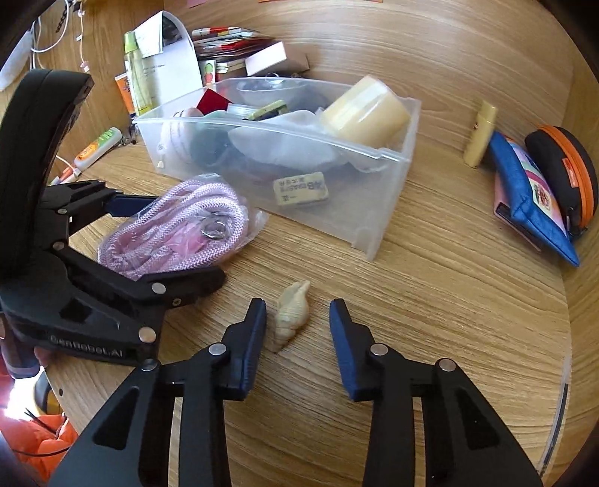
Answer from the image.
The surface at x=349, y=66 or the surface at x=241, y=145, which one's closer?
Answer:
surface at x=241, y=145
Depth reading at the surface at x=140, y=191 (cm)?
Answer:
21.0
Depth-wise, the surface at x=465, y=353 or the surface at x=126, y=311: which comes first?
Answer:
surface at x=126, y=311
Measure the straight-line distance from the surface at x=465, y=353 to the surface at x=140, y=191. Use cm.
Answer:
32.5
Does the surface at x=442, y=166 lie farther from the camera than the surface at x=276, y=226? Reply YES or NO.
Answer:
YES
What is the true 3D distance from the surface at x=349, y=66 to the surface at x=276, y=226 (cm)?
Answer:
29.9
